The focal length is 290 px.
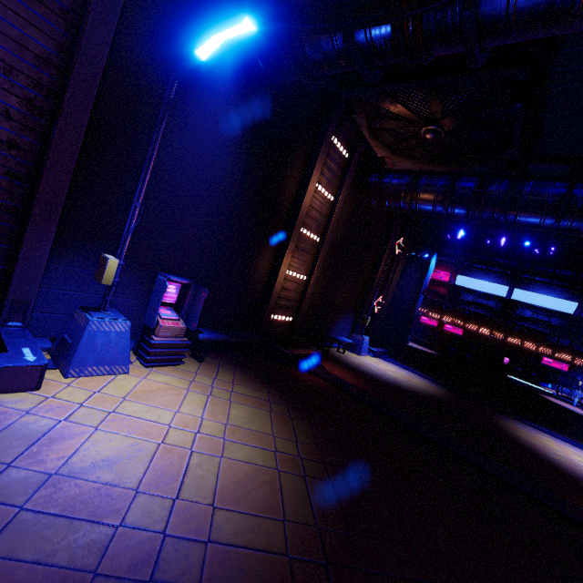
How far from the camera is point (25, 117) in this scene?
462 centimetres

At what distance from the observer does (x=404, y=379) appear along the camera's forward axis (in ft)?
44.5

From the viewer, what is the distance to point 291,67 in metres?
6.40

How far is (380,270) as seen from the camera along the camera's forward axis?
17.1 meters

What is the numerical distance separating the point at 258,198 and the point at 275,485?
7466 mm

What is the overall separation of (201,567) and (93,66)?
7155mm

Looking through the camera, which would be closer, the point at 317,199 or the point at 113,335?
the point at 113,335

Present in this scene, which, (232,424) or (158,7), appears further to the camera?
(158,7)

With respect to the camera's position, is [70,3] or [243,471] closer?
[243,471]

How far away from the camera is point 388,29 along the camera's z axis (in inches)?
197

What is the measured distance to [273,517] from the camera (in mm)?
3557

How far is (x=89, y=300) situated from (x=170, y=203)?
2.80 m

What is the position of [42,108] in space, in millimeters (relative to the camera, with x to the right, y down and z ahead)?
(-4040, -2961, 4727)

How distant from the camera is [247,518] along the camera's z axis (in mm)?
3420

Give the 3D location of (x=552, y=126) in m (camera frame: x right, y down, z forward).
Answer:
(7.45, -4.72, 8.32)

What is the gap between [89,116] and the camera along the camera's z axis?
5039 mm

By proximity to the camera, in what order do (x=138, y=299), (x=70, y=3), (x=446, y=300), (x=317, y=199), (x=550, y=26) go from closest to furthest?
(x=550, y=26)
(x=70, y=3)
(x=138, y=299)
(x=317, y=199)
(x=446, y=300)

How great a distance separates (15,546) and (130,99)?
684 centimetres

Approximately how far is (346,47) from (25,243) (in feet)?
21.8

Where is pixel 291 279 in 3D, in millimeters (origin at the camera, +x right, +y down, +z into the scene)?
(-17, -469, 11117)

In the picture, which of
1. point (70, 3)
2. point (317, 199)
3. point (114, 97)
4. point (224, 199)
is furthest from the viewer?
point (317, 199)

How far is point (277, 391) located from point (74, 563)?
16.8ft

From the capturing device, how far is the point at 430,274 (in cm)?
2962
